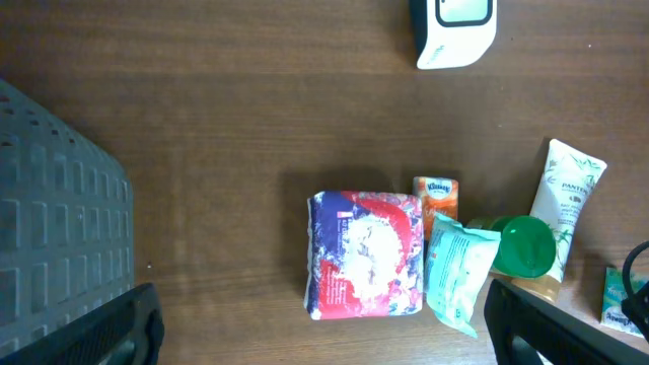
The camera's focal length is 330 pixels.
[INFO] the white barcode scanner at (453, 23) offset left or right (millimeters; use signs: + is right): 151
[INFO] tool tip to the grey perforated basket at (66, 196) (millimeters): 245
[INFO] tool tip to the white barcode scanner at (453, 23) along axis (millimeters): 361
